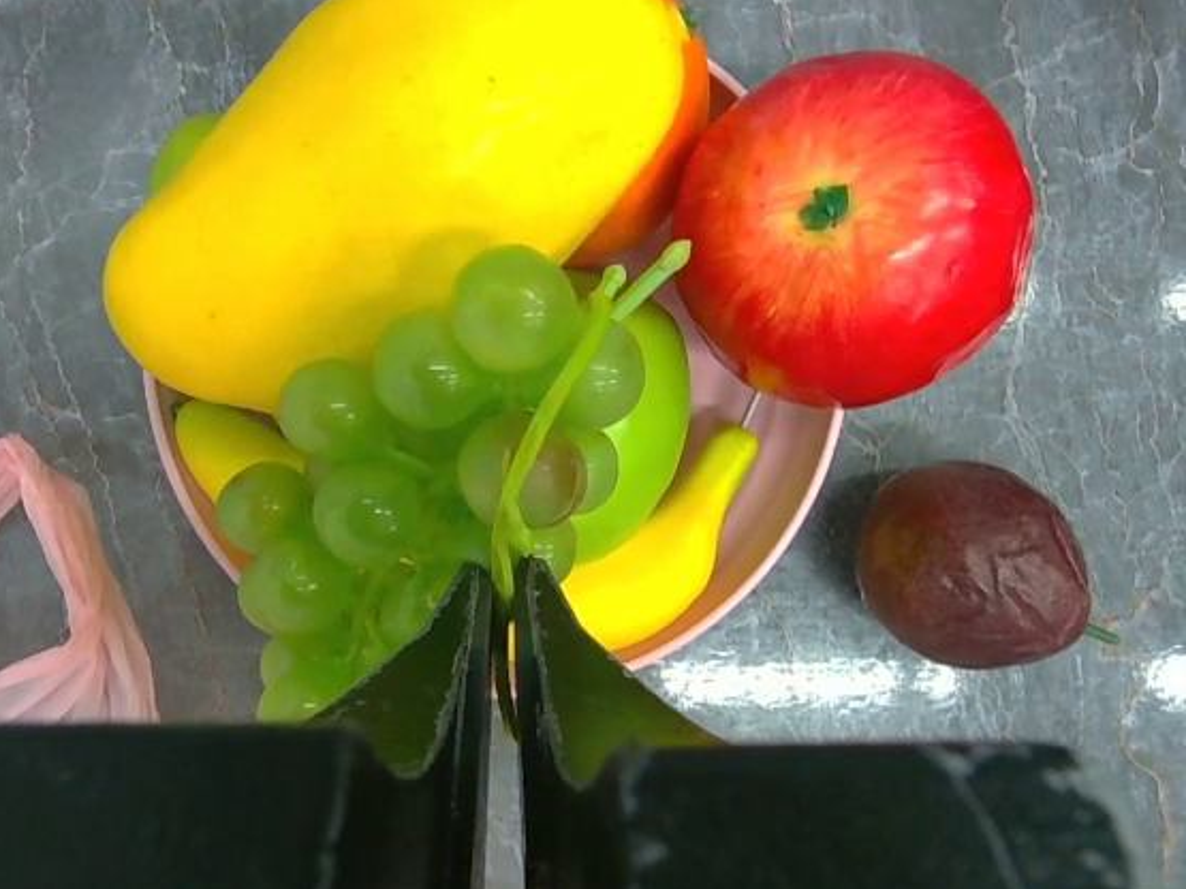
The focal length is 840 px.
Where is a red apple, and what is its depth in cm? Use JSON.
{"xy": [855, 210], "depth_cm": 16.2}
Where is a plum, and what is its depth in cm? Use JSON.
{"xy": [969, 563], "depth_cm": 21.3}
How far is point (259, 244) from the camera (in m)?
0.150
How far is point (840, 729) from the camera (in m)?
0.268
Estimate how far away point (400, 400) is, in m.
0.140
